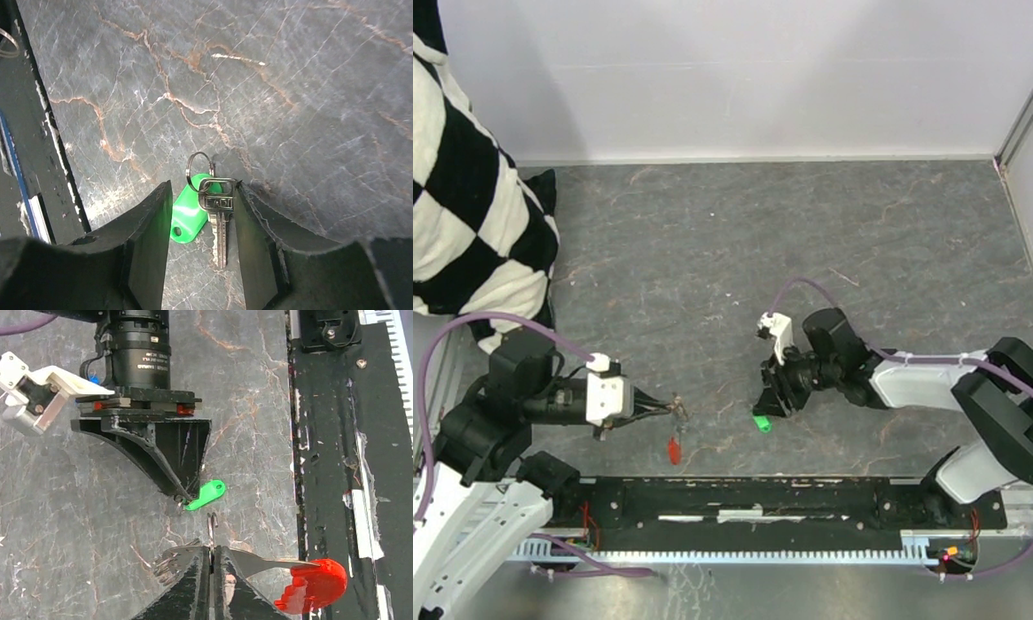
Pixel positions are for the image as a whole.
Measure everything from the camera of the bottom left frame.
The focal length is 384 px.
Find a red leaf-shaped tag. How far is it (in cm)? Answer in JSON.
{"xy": [314, 584], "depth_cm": 18.6}
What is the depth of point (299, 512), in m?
0.382
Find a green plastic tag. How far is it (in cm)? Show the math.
Pixel: (204, 493)
Endpoints: (184, 507), (224, 483)
Apparent size = sqrt((224 - 184)^2 + (507 - 483)^2) = 47 px
Real size ≈ 4.9 cm
Distance from the camera = focal length * real size / apparent size = 384 * 4.9 / 47 = 40.0 cm
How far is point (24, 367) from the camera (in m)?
0.259
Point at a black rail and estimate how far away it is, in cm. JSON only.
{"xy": [339, 469], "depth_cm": 39.0}
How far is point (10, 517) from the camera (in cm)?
44.1
